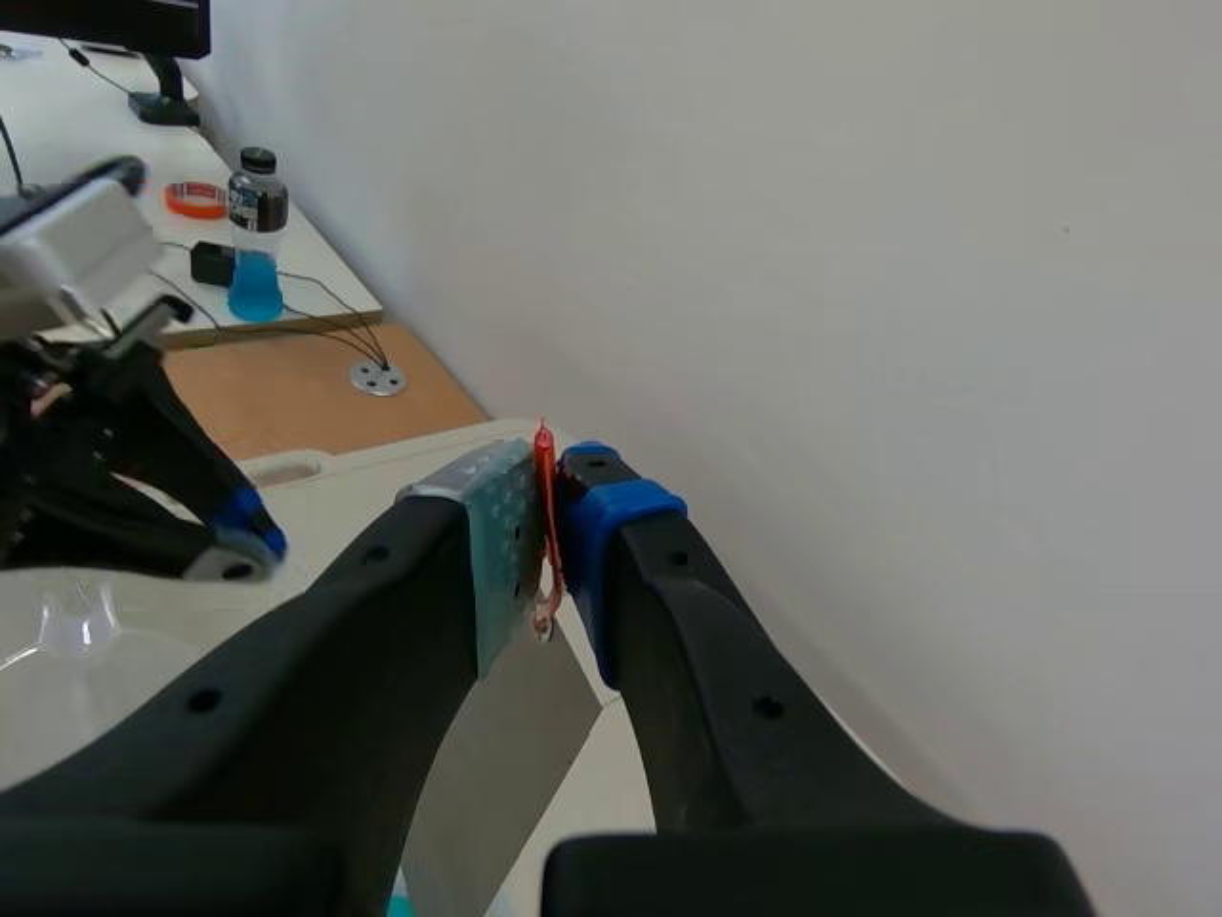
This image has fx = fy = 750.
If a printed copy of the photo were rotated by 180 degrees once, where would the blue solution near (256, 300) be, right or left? right
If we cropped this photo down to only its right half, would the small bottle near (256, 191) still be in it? no
